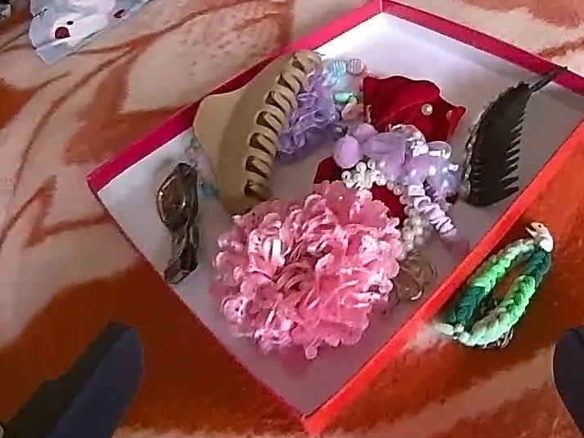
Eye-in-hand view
The pink scrunchie at (303, 272): how wide in centimetres? Roughly is fine.

9 cm

Depth reading at the black comb at (490, 169) in centimetres? Roughly is fine.

28 cm

what is distance of the pink scrunchie at (303, 272) to the camera
Answer in centimetres. Roughly is fine.

23 cm

